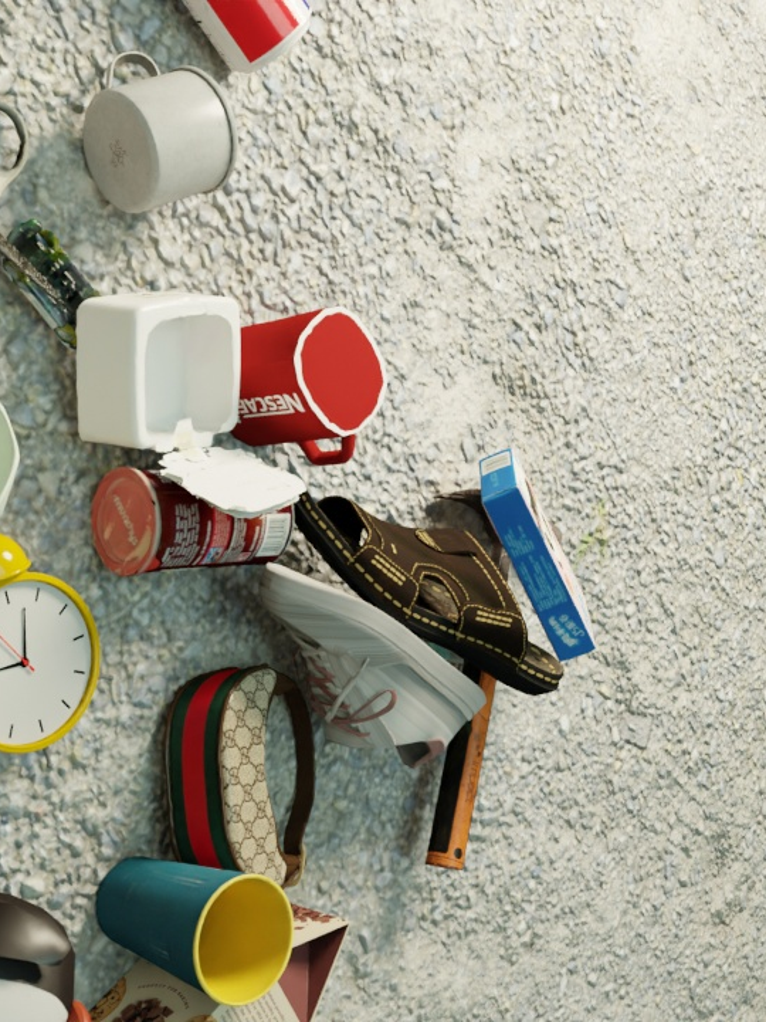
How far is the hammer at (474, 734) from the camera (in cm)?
104.9
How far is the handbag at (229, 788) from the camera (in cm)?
91.0
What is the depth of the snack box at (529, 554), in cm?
102.9
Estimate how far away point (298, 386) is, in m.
0.880
